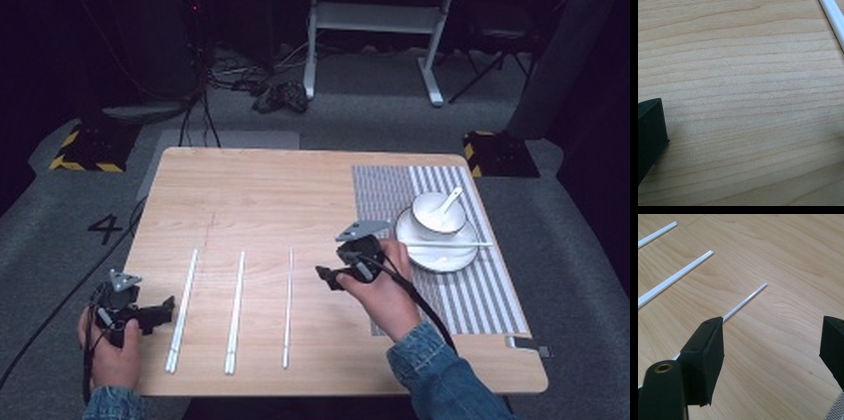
Prompt: In this image, is the thin rod at x=743, y=303 over 59 cm away from the camera? (Y/N)
Response: N.

Prompt: Depth check: which is nearer the camera, the spot at pixel x=764, y=252 or the spot at pixel x=832, y=380?
Response: The spot at pixel x=832, y=380.

Prompt: Roughly how far is the spot at pixel x=832, y=380 from the thin rod at x=743, y=303 in the actual scene? Round it.
Response: 14 cm.

